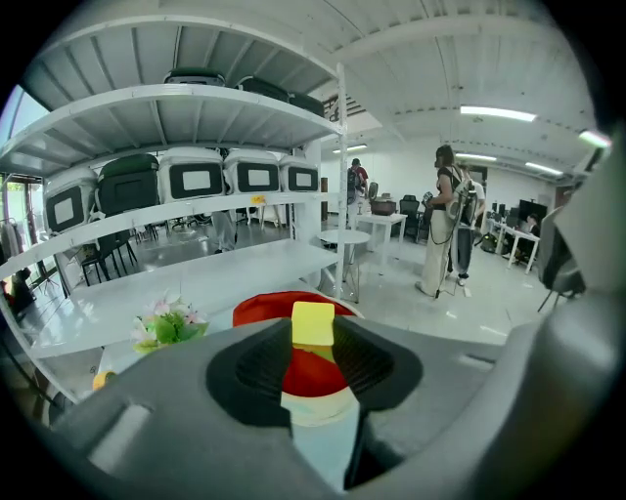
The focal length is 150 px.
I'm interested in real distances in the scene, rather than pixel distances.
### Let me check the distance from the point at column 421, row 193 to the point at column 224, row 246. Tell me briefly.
Roughly 4.55 m in a straight line.

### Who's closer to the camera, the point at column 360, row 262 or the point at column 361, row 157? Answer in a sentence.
That would be the point at column 360, row 262.

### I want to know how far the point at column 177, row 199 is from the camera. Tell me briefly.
Around 0.47 m.

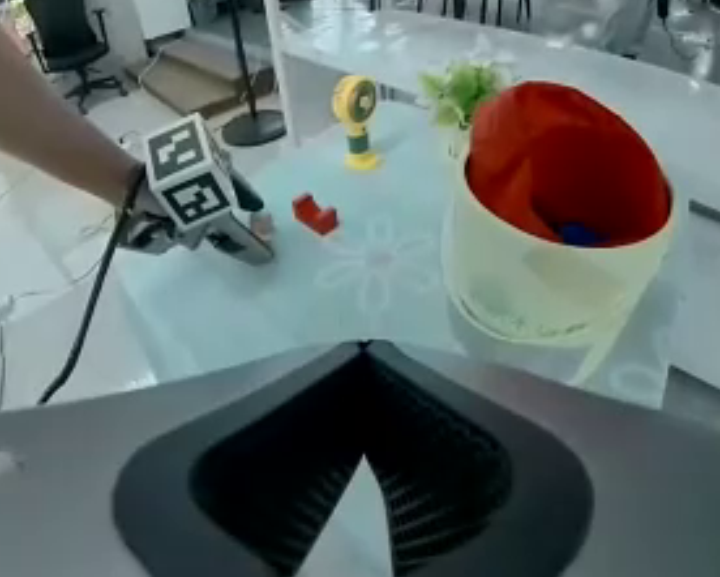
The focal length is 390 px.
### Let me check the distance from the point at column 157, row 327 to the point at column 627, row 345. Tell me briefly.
Roughly 0.50 m in a straight line.

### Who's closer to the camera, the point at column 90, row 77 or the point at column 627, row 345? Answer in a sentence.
That would be the point at column 627, row 345.

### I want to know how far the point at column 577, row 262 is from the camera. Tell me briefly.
Around 0.23 m.

